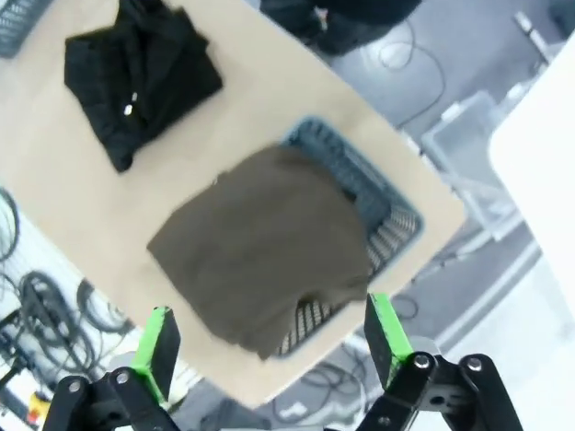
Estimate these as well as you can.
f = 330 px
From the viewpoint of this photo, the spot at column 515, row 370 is 43 in away.
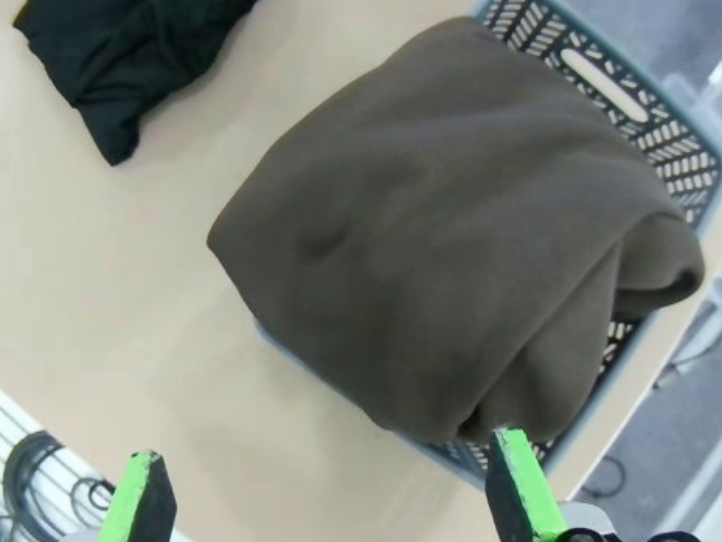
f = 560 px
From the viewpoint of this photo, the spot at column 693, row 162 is 15 in away.
